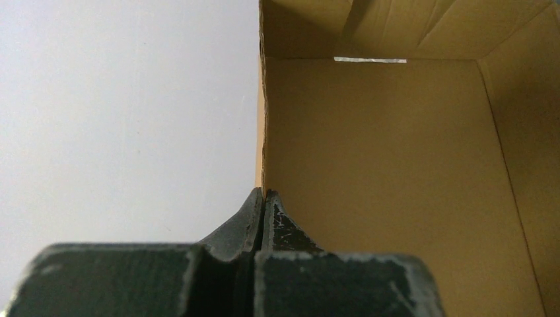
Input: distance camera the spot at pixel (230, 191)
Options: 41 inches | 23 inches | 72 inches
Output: 23 inches
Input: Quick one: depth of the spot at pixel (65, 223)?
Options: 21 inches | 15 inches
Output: 21 inches
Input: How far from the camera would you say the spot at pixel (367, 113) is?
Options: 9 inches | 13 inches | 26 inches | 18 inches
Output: 9 inches
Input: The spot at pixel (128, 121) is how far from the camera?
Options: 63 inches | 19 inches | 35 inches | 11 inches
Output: 19 inches
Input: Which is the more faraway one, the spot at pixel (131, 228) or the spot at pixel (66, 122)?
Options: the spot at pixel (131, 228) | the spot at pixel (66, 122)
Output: the spot at pixel (131, 228)
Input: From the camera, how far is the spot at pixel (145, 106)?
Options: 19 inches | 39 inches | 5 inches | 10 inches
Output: 19 inches
